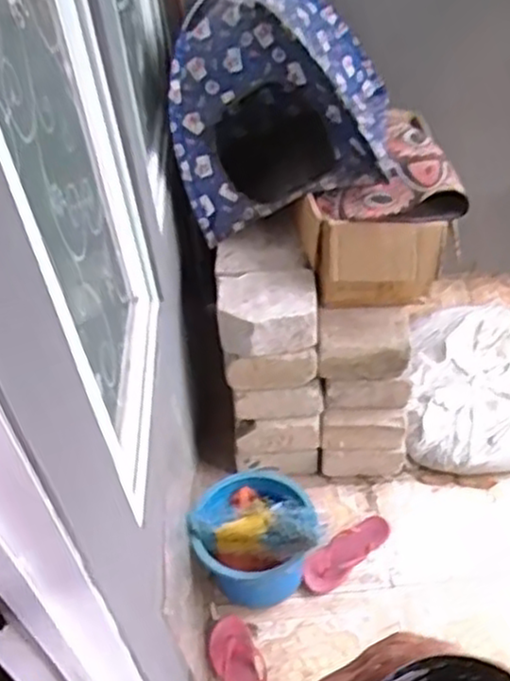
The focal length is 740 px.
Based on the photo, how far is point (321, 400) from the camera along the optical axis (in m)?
1.603

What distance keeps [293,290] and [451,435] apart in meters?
0.538

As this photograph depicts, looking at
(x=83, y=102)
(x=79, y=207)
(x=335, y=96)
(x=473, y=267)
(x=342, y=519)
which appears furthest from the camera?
(x=473, y=267)

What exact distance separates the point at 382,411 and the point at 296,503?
0.315 meters

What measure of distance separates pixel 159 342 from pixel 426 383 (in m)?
0.740

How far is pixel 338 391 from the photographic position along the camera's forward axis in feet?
5.236

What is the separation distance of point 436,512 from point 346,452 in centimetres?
25.8

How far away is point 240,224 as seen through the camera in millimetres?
1622

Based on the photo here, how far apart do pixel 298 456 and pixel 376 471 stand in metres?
0.191

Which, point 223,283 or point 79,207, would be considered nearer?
point 79,207

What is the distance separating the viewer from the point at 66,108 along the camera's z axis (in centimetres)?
98.5

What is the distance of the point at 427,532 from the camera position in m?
1.634

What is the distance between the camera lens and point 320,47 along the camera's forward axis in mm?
1671

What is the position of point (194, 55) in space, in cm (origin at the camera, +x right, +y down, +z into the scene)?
(-11.2, -54.5, 155.7)

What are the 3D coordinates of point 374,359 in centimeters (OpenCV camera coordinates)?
(25.1, 4.2, 153.6)

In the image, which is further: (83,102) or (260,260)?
(260,260)

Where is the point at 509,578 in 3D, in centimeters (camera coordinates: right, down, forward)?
(58.0, 53.9, 157.9)

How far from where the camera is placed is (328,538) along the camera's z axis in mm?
1610

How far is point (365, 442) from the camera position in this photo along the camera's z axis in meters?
1.677

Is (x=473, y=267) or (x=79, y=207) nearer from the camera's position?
(x=79, y=207)

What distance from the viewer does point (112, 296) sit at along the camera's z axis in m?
1.107

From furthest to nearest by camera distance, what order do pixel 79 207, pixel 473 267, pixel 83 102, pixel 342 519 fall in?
1. pixel 473 267
2. pixel 342 519
3. pixel 83 102
4. pixel 79 207

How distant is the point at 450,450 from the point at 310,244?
0.585 meters
